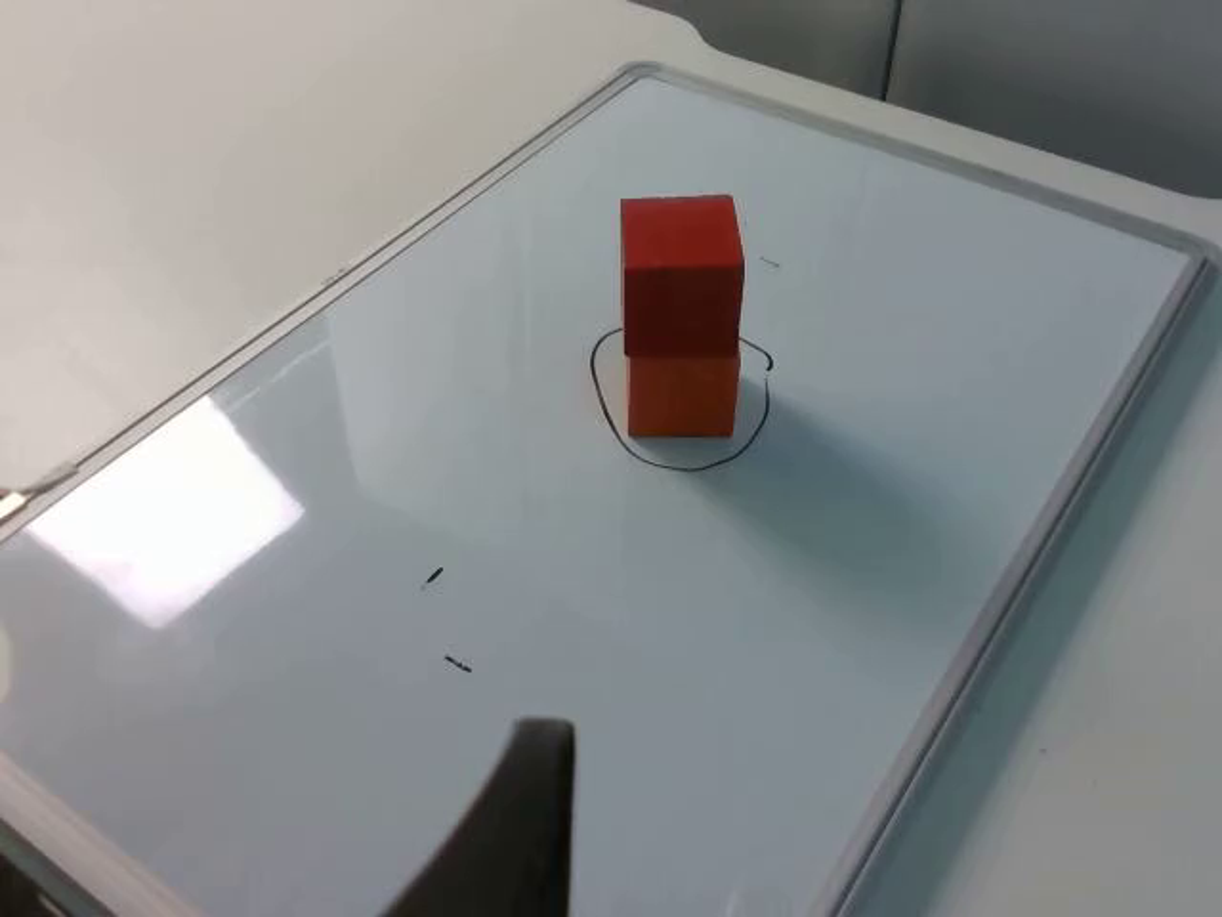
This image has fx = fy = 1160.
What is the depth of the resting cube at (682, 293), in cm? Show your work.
Actual size: about 6.7 cm
Opposite edges: (681, 198), (684, 355)
Size in pixels = sqrt((684 - 681)^2 + (355 - 198)^2) = 157 px
Depth = focal length * actual size / size in pixels = 1160 * 6.7 / 157 = 49.5 cm
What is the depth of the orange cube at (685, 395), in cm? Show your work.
Actual size: about 4.8 cm
Opposite edges: (629, 395), (736, 395)
Size in pixels = 736 - 629 = 107 px
Depth = focal length * actual size / size in pixels = 1160 * 4.8 / 107 = 52.0 cm
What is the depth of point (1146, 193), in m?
0.688
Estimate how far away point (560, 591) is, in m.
0.486
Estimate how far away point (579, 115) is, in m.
0.752
